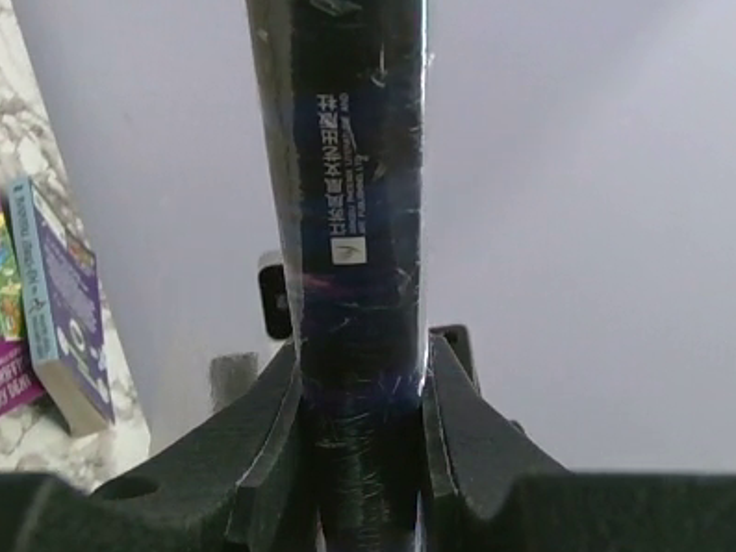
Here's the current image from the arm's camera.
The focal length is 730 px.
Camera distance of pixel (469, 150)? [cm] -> approximately 82.4 centimeters
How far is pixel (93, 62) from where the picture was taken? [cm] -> approximately 83.3 centimeters
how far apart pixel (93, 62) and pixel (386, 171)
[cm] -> approximately 85.1 centimeters
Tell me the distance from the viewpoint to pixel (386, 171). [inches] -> approximately 3.1 inches
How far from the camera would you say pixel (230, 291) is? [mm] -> approximately 849 millimeters
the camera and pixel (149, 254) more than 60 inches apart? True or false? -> false
